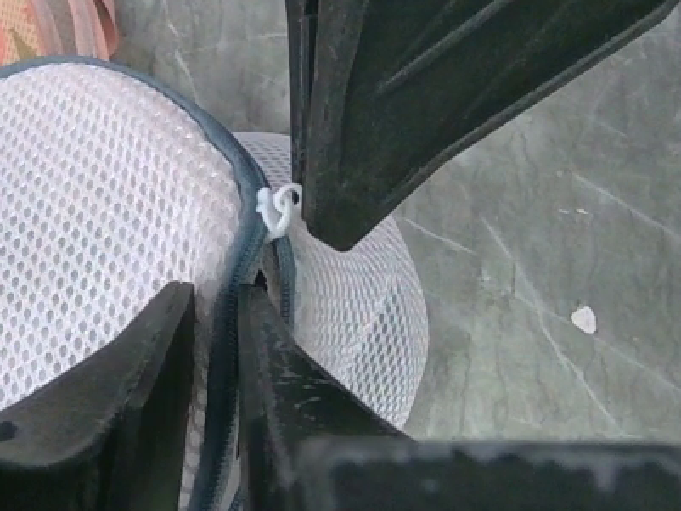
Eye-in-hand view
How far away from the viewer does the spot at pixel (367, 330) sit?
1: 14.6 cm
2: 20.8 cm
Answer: 2
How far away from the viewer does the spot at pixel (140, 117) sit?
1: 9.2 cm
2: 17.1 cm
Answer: 2
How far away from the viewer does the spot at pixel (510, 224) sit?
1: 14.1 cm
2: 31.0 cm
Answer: 2
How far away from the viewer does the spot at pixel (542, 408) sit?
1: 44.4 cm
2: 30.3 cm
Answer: 2
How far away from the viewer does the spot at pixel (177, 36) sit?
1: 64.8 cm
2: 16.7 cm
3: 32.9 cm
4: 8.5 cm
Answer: 3
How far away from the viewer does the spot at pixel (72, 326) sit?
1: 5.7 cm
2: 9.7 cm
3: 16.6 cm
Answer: 3
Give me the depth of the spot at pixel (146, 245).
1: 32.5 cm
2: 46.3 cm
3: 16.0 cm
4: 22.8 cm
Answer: 3
